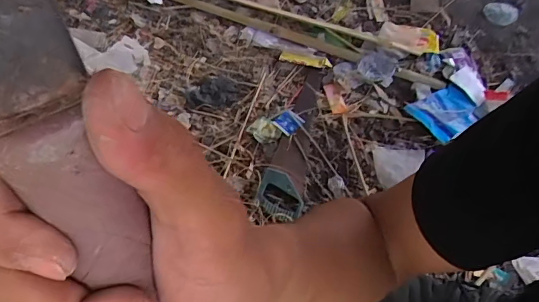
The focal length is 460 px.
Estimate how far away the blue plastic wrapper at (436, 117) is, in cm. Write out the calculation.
Opposite edges: (424, 126), (466, 94)
Physical span ≈ 12.5 cm
Span in pixels = √((466 − 424)² + (126 − 94)²) = 53 px
Distance from the camera = focal length × physical span ÷ span in pixels = 460 × 12.5 ÷ 53 = 108.5 cm
